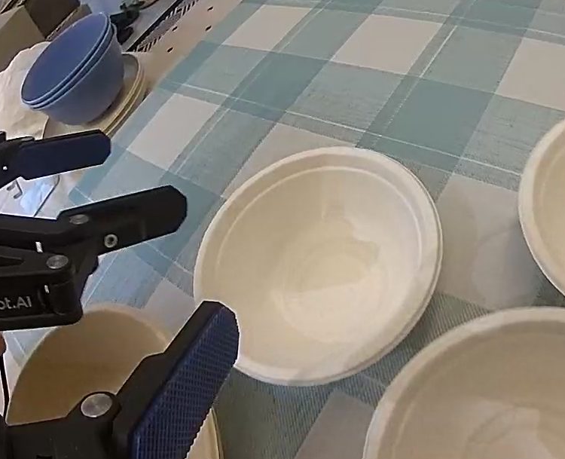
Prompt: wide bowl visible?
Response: Yep.

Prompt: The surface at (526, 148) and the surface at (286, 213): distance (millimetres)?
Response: Approx. 165 mm.

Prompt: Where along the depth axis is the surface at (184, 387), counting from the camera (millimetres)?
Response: Approx. 90 mm.

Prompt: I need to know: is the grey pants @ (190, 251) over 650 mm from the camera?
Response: No grey pants in this image.

